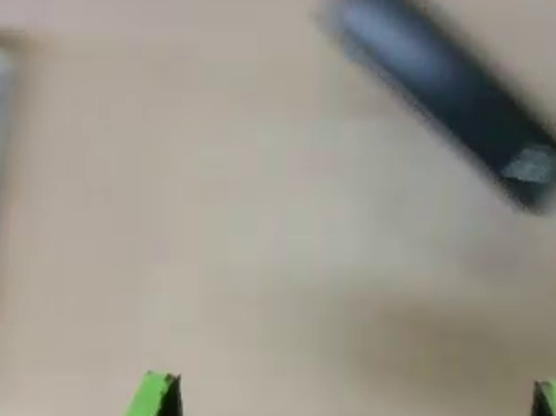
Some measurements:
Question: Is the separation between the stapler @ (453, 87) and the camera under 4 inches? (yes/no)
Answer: no

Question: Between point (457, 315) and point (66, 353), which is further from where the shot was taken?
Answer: point (66, 353)

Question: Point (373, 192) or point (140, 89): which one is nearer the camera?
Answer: point (373, 192)

